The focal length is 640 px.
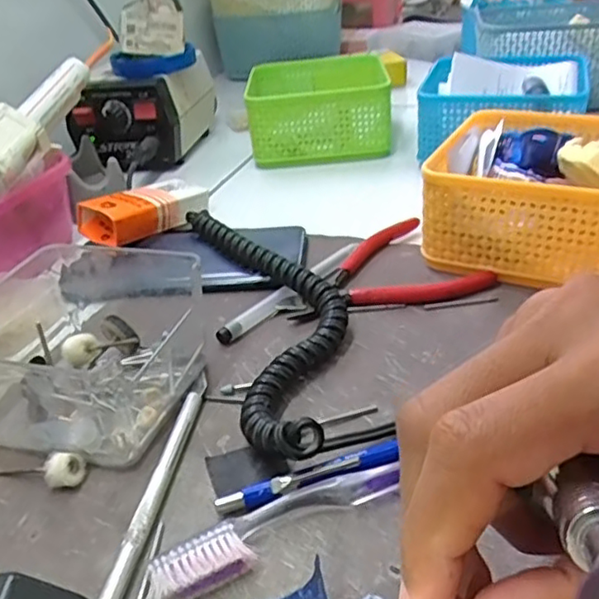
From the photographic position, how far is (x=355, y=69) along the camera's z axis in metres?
0.642

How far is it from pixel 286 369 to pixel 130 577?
0.118 meters

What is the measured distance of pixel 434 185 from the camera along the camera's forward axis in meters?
0.372

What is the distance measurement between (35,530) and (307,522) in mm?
112

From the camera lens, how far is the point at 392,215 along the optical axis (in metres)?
0.607

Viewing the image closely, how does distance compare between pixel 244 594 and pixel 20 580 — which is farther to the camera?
pixel 244 594

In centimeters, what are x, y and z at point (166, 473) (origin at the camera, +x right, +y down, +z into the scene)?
(-5.7, 7.5, 27.2)

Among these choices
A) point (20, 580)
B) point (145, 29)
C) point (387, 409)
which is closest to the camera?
point (20, 580)

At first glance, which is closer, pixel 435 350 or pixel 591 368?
pixel 591 368

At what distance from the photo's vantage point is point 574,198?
33.8 centimetres

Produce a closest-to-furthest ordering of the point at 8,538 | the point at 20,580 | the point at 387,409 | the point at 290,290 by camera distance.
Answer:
the point at 20,580 → the point at 8,538 → the point at 387,409 → the point at 290,290

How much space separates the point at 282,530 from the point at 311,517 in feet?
0.042

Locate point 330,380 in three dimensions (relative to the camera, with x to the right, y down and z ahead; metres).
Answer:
(0.016, 0.041, 0.322)

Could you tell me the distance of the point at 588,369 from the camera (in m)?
0.134

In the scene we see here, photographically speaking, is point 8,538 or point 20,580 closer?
point 20,580

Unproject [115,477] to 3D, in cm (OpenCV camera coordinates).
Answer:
(-8.1, 7.9, 28.0)

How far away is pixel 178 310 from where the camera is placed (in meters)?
0.386

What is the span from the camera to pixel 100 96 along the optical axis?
1.879 ft

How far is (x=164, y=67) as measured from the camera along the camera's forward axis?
0.572 metres

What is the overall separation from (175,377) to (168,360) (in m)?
0.013

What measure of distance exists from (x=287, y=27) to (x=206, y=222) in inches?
18.71

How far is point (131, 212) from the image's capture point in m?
0.442
